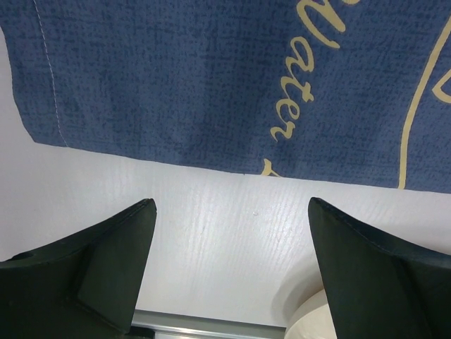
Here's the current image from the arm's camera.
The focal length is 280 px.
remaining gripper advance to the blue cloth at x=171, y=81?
45 mm.
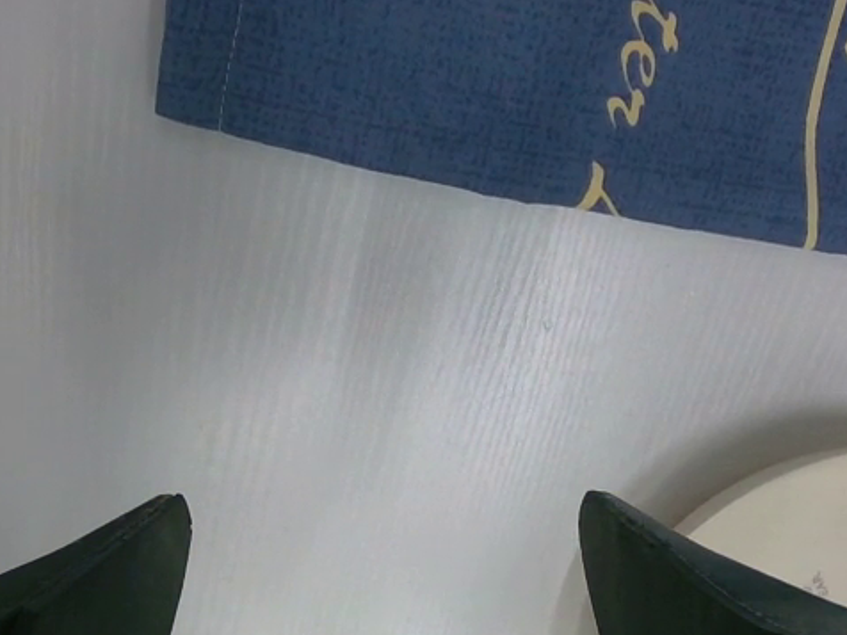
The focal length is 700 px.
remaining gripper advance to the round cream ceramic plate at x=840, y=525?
77 mm.
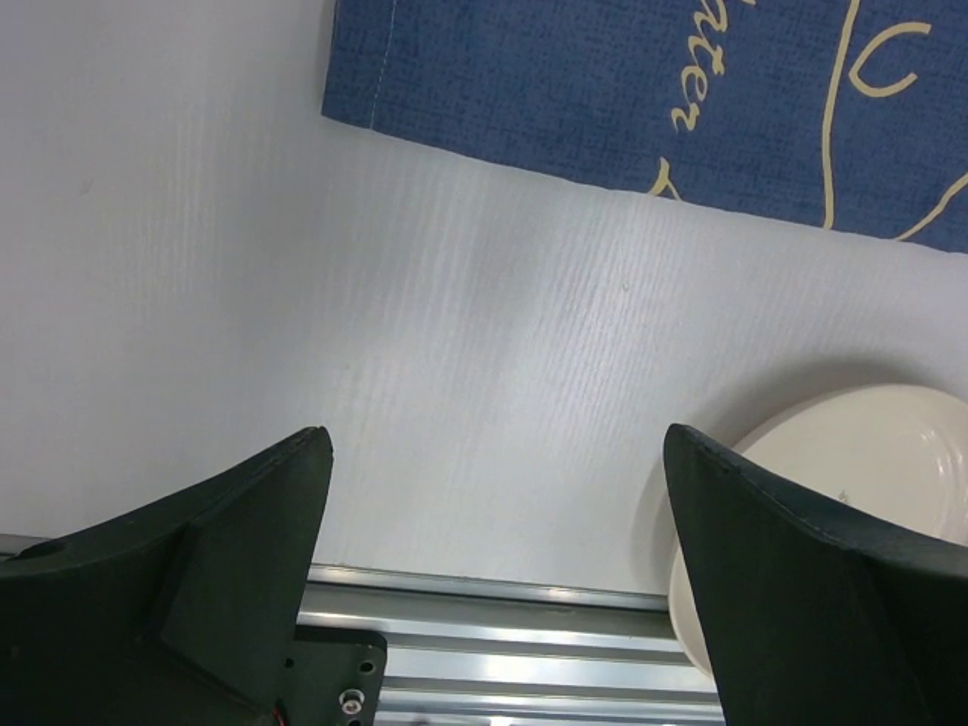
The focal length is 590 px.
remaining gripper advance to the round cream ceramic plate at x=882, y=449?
89 mm.
